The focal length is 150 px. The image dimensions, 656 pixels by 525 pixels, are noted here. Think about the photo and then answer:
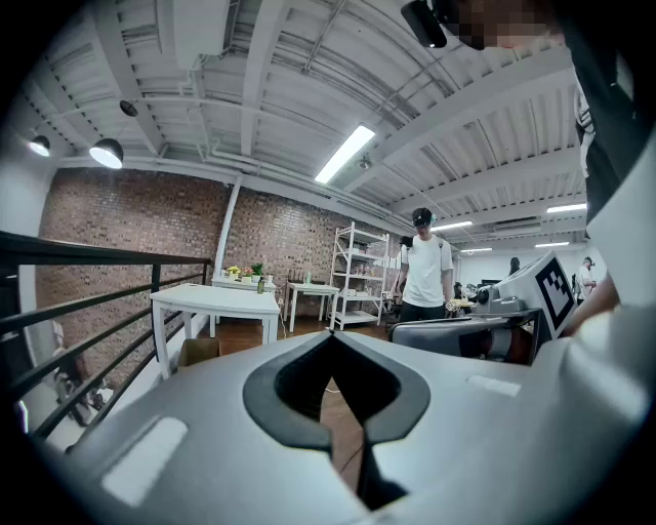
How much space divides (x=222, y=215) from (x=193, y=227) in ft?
1.749

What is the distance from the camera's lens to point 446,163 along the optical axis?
1.910 m

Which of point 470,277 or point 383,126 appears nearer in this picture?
point 383,126

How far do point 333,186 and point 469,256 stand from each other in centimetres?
509.7

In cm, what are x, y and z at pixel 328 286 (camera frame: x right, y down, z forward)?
(-1.0, 49.4, 280.3)

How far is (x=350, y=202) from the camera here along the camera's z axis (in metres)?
3.115

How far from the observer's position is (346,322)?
8.603ft

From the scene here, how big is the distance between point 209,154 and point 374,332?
13.415 feet

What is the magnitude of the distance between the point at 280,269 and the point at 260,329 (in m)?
1.077

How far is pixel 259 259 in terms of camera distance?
2.535 m

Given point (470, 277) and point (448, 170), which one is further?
point (470, 277)

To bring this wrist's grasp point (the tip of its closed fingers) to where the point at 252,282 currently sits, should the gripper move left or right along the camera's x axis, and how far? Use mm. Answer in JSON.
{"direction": "left", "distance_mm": 977}

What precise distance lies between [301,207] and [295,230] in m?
0.478

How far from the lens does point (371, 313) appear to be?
12.016 feet

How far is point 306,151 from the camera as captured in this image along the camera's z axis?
2.194m

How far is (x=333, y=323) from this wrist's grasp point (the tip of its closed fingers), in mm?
2695

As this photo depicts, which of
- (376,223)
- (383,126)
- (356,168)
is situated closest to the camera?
(383,126)

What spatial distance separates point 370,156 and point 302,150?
1.075m

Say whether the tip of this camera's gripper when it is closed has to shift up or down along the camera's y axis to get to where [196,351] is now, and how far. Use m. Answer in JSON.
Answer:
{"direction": "down", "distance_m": 0.718}

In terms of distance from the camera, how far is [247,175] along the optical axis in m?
2.422

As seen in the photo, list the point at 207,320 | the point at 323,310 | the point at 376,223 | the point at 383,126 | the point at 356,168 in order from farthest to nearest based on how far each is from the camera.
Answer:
the point at 376,223
the point at 323,310
the point at 356,168
the point at 207,320
the point at 383,126

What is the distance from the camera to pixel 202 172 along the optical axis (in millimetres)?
2021

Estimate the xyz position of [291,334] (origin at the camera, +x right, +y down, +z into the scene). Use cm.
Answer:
(-55.1, 110.9, 211.5)

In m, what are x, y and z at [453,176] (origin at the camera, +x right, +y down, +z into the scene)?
(2.250, -1.501, 2.150)

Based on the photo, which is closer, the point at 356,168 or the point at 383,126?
the point at 383,126

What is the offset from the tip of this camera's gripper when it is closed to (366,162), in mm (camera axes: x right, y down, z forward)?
(458, -1269, 1609)

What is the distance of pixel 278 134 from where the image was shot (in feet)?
6.093
